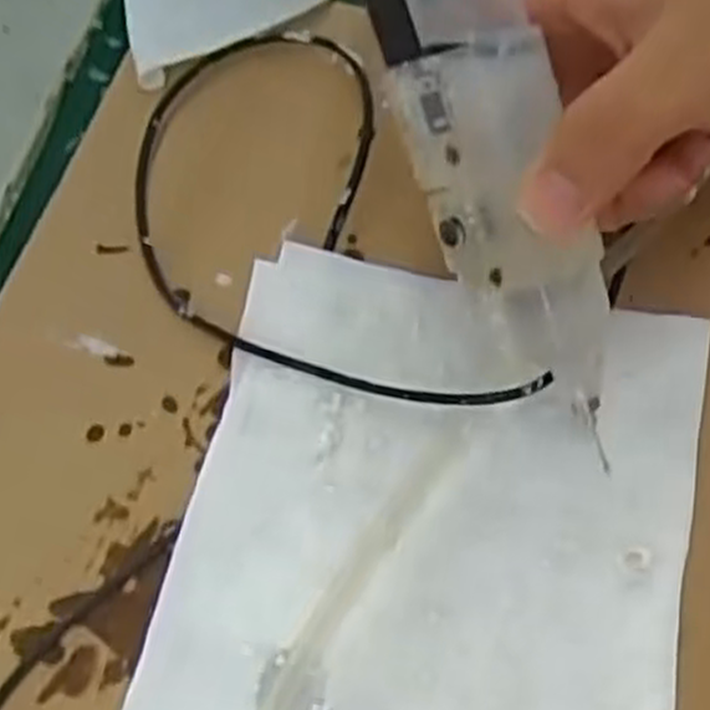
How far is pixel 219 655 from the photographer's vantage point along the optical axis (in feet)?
0.785

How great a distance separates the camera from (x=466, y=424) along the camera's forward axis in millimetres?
251

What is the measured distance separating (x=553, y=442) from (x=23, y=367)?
0.145 meters

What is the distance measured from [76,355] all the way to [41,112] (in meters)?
0.081

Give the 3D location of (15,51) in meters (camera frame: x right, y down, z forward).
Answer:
(-0.102, -0.093, 0.327)

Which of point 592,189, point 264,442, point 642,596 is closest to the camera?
point 592,189

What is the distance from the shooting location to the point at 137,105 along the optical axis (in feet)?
1.022

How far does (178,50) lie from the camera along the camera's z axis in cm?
31.1

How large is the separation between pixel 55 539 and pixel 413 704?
101 millimetres

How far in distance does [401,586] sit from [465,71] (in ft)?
0.394

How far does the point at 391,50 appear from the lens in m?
0.211

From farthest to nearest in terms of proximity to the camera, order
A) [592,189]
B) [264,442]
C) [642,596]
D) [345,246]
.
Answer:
[345,246]
[264,442]
[642,596]
[592,189]

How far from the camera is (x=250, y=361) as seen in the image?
26.7 cm

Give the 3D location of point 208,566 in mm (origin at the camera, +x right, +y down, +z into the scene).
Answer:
(-35, 52, 247)

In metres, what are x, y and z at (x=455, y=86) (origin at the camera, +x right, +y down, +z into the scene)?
(0.022, -0.057, 0.212)

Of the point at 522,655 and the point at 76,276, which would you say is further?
the point at 76,276

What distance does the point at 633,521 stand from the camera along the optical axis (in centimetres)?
23.4

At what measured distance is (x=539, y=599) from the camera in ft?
0.754

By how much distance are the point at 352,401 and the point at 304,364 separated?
0.016m

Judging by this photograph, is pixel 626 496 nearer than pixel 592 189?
No

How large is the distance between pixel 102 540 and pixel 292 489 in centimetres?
5.0

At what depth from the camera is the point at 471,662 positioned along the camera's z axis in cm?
22.7

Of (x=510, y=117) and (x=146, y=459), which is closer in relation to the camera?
(x=510, y=117)
